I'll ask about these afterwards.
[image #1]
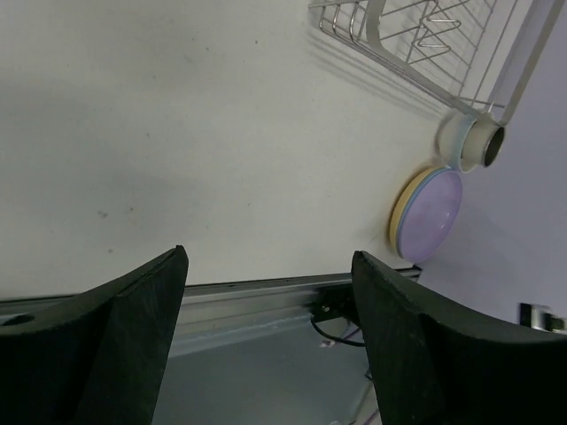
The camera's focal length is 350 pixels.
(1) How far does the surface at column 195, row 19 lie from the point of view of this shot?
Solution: It's about 303 millimeters away.
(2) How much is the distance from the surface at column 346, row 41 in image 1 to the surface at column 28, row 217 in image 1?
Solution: I'd say 382 millimeters.
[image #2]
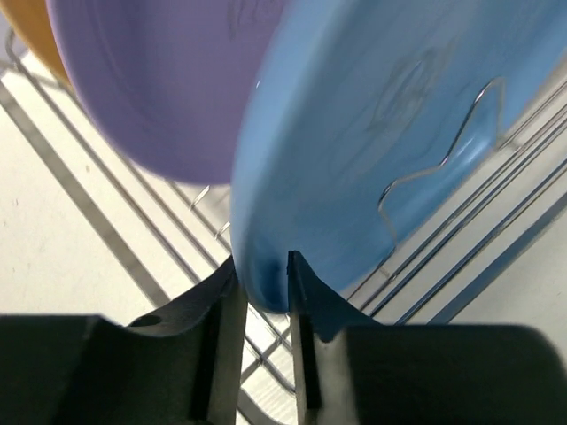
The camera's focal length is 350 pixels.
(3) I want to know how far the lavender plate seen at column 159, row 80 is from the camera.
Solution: About 154 millimeters.
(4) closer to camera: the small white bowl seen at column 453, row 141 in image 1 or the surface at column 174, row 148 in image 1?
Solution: Going with the surface at column 174, row 148 in image 1.
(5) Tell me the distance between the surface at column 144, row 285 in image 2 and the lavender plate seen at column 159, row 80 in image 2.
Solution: Close to 172 millimeters.
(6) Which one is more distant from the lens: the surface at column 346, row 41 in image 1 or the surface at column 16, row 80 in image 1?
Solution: the surface at column 346, row 41 in image 1
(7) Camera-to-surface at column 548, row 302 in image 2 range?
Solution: Somewhere near 213 millimeters.
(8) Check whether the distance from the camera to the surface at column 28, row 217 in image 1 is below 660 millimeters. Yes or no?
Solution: Yes.
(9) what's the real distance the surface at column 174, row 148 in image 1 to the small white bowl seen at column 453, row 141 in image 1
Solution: Roughly 492 millimeters.
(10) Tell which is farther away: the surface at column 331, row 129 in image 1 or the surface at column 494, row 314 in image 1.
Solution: The surface at column 494, row 314 in image 1 is further.
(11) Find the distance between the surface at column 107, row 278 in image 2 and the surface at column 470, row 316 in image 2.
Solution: roughly 268 millimeters
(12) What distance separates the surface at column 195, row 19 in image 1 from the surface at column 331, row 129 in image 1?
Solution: Just about 223 millimeters.
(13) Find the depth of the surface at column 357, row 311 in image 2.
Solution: Approximately 84 millimeters.
